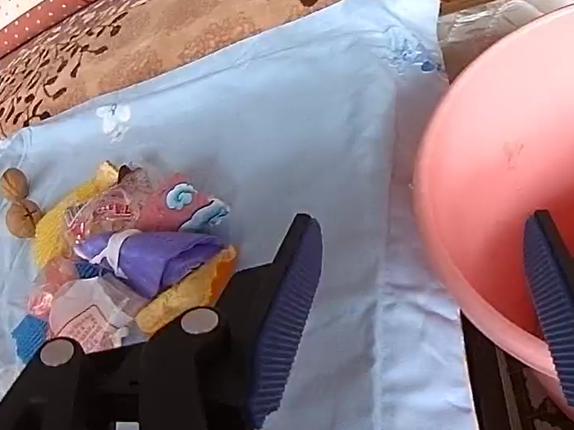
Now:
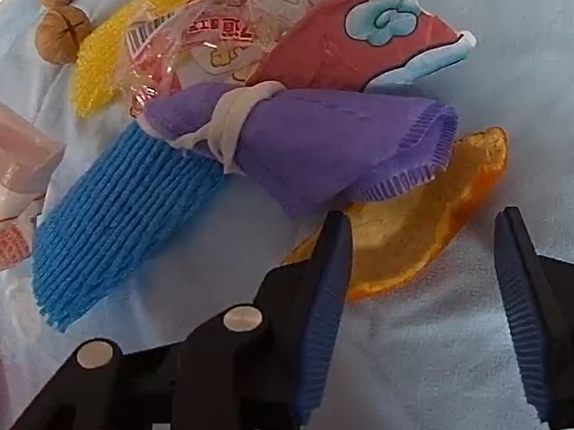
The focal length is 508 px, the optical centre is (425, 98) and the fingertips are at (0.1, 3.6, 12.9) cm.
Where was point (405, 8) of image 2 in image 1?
[188, 190]
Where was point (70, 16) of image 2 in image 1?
[28, 205]
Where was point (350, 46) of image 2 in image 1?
[168, 212]
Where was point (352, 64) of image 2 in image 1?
[169, 220]
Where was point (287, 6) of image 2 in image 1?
[145, 196]
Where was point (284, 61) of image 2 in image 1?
[141, 222]
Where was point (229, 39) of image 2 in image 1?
[119, 215]
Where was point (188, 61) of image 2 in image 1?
[99, 228]
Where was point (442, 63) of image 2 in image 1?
[207, 216]
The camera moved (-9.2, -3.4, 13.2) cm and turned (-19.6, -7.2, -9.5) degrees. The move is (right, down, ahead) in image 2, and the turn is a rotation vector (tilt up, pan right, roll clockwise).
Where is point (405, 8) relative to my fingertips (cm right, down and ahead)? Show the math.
In image 1: (188, 190)
Lens distortion: too large to triangulate
Estimated depth ≈ 13.5 cm
Right of the camera = (x − centre x) × depth / focal length = (405 − 425) × 13.5 / 508 = -0.5 cm
Down from the camera = (y − centre y) × depth / focal length = (8 − 98) × 13.5 / 508 = -2.4 cm
From the fingertips = (right, down, depth) − fingertips = (-0.5, -2.4, 13.5) − (0.1, 3.6, 12.9) = (-0.6, -6.0, 0.6) cm
Would the fingertips close on that exact spot? no
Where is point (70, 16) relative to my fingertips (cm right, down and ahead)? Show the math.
In image 1: (28, 205)
Lens distortion: too large to triangulate
Estimated depth ≈ 22.2 cm
Right of the camera ≈ -19.1 cm
Down from the camera ≈ -4.4 cm
From the fingertips = (right, down, depth) − fingertips = (-19.1, -4.4, 22.2) − (0.1, 3.6, 12.9) = (-19.2, -8.0, 9.3) cm
Would the fingertips close on that exact spot? no
